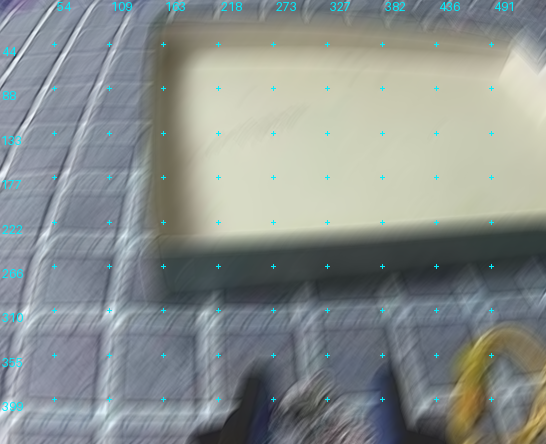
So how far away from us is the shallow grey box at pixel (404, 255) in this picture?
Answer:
The distance between the lens and the shallow grey box at pixel (404, 255) is 22 centimetres.
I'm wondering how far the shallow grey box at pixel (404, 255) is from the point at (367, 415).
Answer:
In the real scene, the point at (367, 415) and the shallow grey box at pixel (404, 255) are separated by 7 centimetres, point to point.
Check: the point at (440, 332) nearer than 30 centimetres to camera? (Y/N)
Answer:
Y
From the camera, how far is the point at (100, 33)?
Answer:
Relative to the camera, the point at (100, 33) sits at a depth of 38 centimetres.
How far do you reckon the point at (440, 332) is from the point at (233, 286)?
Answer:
The Euclidean distance from the point at (440, 332) to the point at (233, 286) measures 9 centimetres.
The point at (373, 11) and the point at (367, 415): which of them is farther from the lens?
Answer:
Comparing how far the point at (373, 11) and the point at (367, 415) are from the camera, the farther is the point at (373, 11).
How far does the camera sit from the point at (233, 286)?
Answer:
The point at (233, 286) has a depth from the camera of 21 centimetres.
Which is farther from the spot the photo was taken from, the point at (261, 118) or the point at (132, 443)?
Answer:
Depth comparison of the point at (261, 118) and the point at (132, 443): the farther is the point at (261, 118).
